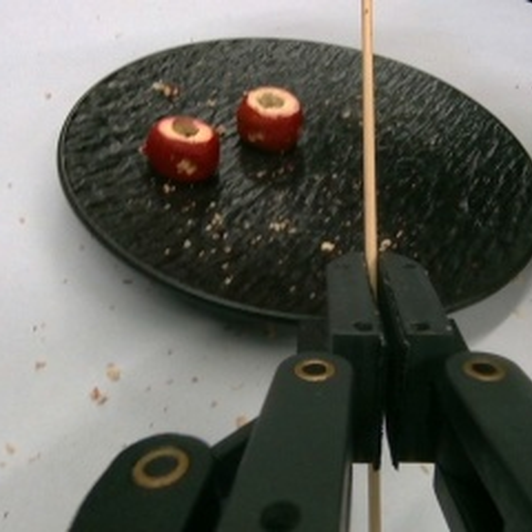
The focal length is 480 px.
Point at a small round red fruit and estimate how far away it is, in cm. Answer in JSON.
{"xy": [271, 107], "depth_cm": 22.9}
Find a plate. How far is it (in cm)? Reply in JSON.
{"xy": [233, 238], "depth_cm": 17.9}
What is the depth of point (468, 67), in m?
0.36
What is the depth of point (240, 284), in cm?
15.5
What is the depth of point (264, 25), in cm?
35.4
